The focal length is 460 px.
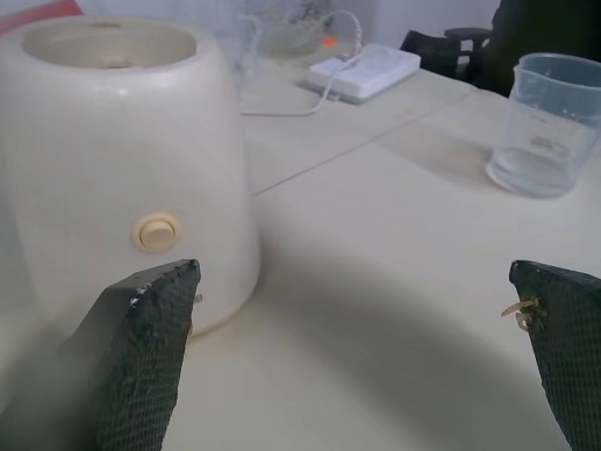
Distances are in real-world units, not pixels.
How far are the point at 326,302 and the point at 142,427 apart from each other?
0.762 feet

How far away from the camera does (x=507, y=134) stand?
16.68 inches

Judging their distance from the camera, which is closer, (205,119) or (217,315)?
(205,119)

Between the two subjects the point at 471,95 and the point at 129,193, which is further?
the point at 471,95

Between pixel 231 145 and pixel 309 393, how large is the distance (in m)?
0.136

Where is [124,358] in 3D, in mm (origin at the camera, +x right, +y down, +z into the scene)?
(-24, 19, 63)

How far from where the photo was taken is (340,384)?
24.5cm

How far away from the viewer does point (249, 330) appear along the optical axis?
0.272 metres

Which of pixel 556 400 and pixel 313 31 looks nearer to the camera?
pixel 556 400

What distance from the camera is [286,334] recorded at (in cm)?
27.2

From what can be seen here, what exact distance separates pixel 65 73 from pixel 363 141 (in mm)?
342

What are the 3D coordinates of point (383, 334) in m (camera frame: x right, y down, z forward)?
(0.051, 0.067, 0.276)

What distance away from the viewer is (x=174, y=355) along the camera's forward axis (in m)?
0.083

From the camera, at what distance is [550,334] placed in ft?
0.272

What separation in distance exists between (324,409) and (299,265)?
11.4 cm

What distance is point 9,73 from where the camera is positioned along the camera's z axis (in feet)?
0.617

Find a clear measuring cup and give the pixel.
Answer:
(552, 122)

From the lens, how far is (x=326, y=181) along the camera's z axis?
0.415 meters
